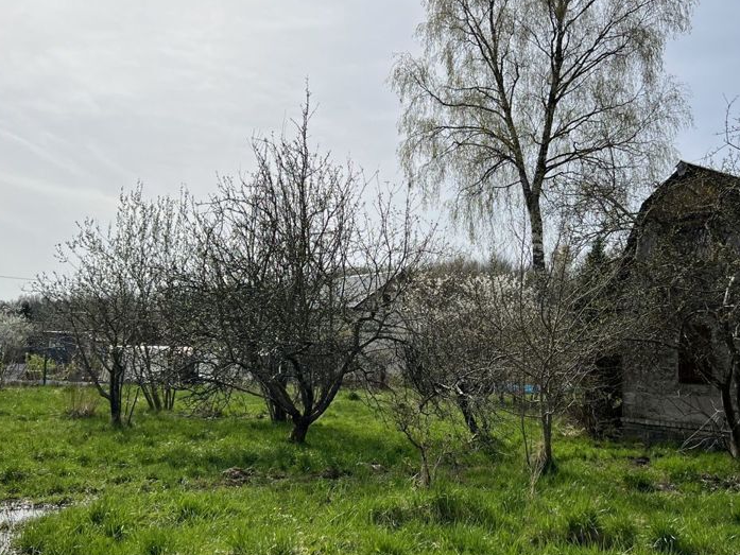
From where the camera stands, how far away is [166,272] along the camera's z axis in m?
11.9

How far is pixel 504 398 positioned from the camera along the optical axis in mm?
11707

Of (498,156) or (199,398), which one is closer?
(199,398)

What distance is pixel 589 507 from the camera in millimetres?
6387

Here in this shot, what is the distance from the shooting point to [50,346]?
21.9 m

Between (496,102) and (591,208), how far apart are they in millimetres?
7894

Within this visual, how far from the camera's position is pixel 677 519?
6.55 meters

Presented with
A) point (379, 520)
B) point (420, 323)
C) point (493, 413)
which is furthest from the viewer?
point (420, 323)

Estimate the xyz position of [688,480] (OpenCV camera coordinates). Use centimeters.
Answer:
(448, 285, 919)

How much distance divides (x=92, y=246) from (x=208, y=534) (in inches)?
429

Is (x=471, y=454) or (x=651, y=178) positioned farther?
(x=651, y=178)

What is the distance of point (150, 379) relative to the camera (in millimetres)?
12953

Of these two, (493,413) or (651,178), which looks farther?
(651,178)

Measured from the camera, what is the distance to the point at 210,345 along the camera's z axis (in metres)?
11.1

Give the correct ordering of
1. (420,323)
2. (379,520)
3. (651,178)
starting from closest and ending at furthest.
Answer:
1. (379,520)
2. (420,323)
3. (651,178)

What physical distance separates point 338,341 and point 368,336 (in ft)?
2.81

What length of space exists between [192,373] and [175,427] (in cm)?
288

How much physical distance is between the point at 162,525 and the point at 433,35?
1590 cm

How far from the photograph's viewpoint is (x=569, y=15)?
17.8 meters

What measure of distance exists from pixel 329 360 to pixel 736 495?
638 centimetres

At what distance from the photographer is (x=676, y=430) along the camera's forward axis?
42.0ft

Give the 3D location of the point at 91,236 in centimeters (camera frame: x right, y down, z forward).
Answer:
(-625, -92, 1536)

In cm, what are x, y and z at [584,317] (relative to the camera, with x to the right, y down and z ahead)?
(337, 63, 1038)
